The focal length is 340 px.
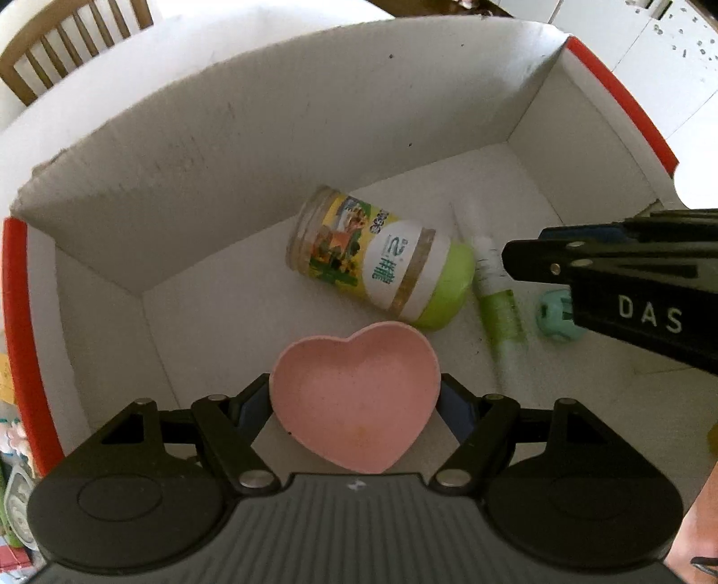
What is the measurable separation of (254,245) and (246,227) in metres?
0.011

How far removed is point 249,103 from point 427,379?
0.119 m

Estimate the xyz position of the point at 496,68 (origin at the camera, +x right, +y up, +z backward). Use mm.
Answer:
(71, 115, -128)

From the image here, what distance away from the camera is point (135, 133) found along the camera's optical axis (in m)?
0.081

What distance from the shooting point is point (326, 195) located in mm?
136

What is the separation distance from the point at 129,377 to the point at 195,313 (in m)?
0.049

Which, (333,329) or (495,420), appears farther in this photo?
(333,329)

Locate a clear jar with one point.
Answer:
(382, 265)

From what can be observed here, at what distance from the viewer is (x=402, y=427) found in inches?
4.62

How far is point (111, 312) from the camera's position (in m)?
0.127

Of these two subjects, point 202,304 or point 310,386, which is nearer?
point 310,386

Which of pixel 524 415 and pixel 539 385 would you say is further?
pixel 539 385

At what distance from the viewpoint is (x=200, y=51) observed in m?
0.215

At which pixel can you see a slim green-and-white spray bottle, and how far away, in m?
[496, 297], 0.157 m

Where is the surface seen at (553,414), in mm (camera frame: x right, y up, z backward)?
(56, -33, -79)

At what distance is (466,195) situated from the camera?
0.610ft

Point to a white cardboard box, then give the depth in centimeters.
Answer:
[269, 148], 12.3 centimeters

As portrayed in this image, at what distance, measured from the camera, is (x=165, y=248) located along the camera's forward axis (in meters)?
0.139

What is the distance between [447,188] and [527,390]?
0.123 metres

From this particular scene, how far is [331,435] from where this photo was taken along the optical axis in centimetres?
11.7
